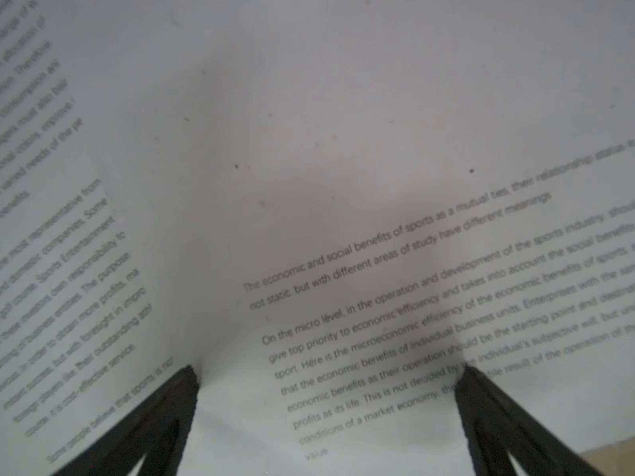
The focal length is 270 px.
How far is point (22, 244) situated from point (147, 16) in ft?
0.283

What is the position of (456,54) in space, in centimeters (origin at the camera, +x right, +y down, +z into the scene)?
(4.5, -5.6, 8.4)

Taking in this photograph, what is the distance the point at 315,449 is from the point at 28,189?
13.5 centimetres

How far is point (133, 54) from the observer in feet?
0.301

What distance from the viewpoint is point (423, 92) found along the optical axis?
3.39 inches

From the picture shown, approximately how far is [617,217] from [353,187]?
8.8 cm

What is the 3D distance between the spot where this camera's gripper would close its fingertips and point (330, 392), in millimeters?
5

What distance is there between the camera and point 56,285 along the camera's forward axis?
0.328 feet

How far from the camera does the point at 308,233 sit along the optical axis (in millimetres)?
93

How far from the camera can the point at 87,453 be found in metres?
0.064

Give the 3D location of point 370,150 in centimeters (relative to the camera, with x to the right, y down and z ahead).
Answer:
(1.8, -2.8, 8.9)

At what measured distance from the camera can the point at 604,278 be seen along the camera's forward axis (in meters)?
0.087

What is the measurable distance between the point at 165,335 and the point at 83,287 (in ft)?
0.109

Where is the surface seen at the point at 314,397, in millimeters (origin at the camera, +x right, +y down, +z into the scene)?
(-1, 54, 99)

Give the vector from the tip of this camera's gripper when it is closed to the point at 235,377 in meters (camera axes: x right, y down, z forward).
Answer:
(-0.032, -0.002, 0.005)

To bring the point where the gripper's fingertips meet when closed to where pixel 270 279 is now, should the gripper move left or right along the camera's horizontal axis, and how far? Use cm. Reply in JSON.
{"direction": "left", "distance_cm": 1.9}

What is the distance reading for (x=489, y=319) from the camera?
0.303ft

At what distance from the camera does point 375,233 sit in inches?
3.60

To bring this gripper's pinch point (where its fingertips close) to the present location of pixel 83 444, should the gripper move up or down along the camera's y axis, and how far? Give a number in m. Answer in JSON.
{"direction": "down", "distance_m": 0.023}

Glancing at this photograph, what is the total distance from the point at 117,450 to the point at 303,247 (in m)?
0.066

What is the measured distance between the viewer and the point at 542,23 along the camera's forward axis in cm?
8.2

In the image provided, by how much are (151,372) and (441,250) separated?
11.2cm
